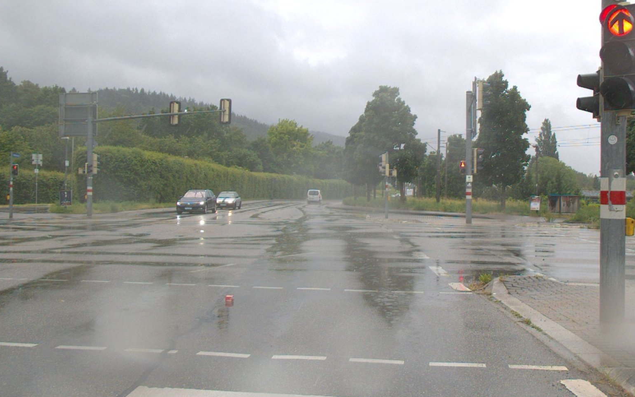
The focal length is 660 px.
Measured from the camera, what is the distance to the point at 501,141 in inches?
1767

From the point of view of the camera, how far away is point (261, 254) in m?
15.4

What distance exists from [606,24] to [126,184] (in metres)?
46.2

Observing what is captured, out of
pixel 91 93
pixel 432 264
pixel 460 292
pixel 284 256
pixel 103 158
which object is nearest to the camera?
pixel 460 292

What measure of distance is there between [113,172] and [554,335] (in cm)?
4531

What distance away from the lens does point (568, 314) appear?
7.87 m

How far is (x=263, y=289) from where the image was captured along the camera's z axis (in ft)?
32.8

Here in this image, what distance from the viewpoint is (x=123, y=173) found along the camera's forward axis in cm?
4912

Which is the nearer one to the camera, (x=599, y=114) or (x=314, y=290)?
(x=599, y=114)

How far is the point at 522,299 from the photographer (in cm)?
899

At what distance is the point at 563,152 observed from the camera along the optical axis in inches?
304

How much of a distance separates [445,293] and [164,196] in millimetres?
47139

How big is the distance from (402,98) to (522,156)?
1137cm

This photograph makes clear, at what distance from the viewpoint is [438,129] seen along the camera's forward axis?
63872 mm

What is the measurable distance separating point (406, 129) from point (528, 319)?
45.2 meters

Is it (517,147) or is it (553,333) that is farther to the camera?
(517,147)

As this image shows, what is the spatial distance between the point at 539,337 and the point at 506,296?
2601mm

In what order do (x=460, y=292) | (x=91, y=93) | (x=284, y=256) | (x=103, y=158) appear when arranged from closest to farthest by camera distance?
(x=460, y=292) < (x=284, y=256) < (x=91, y=93) < (x=103, y=158)

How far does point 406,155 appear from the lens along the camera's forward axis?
51.7 m

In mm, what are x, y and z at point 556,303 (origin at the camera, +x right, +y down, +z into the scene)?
(3111, 1307, 8555)

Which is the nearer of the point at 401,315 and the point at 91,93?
the point at 401,315

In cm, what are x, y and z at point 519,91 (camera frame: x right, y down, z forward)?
(1395, -701, 4526)

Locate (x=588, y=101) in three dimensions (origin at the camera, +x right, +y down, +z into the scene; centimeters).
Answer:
(320, -109, 770)
